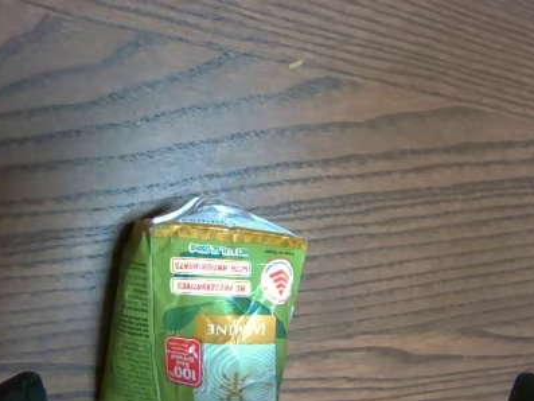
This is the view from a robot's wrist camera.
1. aligned with the green packet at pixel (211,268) within 0.8 cm?
No.
2. how far ahead of the gripper tips is the green packet along its axis
About 4.4 cm.
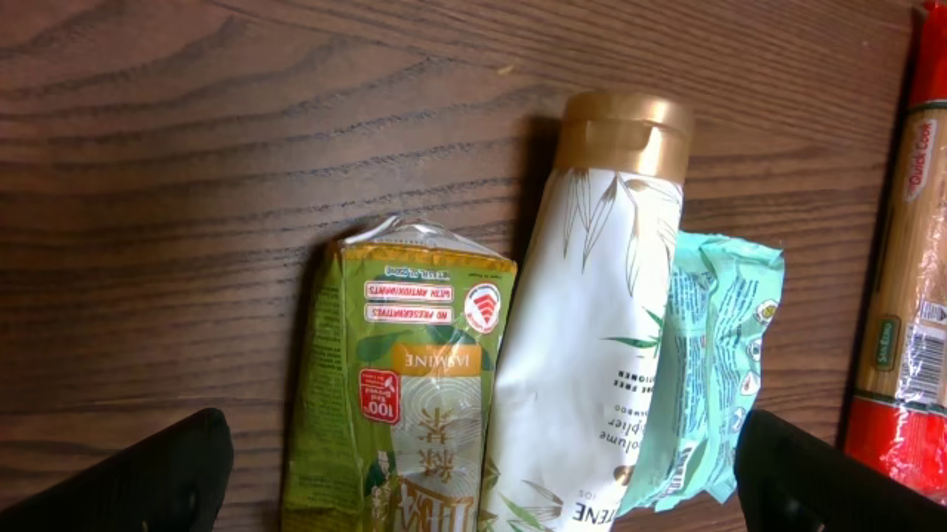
3. aligned with the green packet at pixel (728,268) within 5 cm?
No.
4. how far ahead of the gripper tips is the green packet at pixel (728,268) along its axis
About 11.3 cm.
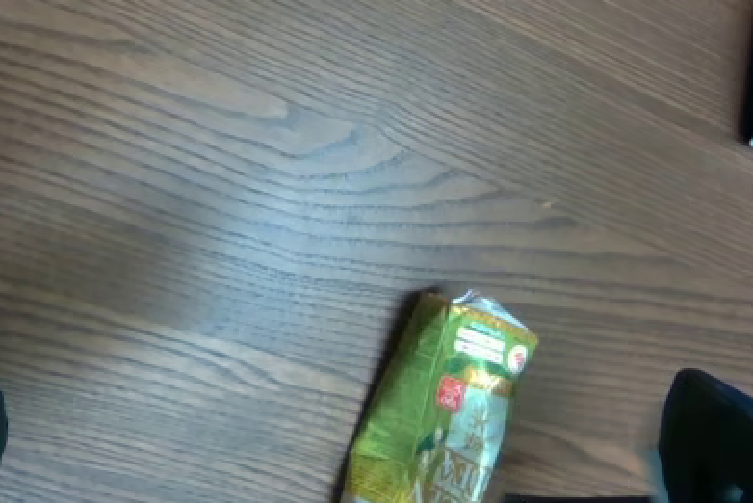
5. how far ahead of the gripper tips is the green packet along its axis
About 14.6 cm.
